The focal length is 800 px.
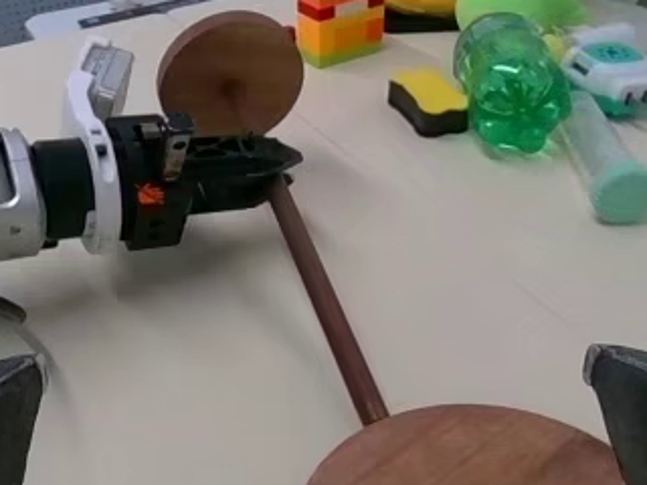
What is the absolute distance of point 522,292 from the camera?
410 millimetres

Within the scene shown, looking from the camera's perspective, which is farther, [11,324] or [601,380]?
[11,324]

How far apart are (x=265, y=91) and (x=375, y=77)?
0.17 metres

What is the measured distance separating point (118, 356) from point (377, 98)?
0.32m

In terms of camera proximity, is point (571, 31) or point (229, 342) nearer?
point (229, 342)

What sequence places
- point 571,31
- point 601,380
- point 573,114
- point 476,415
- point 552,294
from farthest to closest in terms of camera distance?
point 571,31 → point 573,114 → point 552,294 → point 476,415 → point 601,380

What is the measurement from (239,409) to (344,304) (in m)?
0.09

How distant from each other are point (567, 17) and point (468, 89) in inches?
7.29

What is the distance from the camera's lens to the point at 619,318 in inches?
15.48

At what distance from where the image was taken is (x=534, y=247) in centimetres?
44.4

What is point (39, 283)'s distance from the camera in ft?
1.34

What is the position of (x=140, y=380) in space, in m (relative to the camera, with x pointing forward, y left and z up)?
(0.350, 0.082, -0.062)

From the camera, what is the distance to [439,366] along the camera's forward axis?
362mm

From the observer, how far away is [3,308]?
1.227ft

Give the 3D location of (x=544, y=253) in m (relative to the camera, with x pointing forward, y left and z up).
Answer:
(0.438, -0.116, -0.007)

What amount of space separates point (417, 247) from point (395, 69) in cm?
25.5

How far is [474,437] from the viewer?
1.029 feet

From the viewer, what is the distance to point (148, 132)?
38.3 centimetres

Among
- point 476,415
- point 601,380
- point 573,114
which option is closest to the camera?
point 601,380

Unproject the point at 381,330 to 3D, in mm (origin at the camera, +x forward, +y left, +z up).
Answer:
(382, -27, -42)

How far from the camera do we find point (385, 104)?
0.60 meters

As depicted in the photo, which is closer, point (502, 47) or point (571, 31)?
point (502, 47)

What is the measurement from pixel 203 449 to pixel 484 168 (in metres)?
0.28
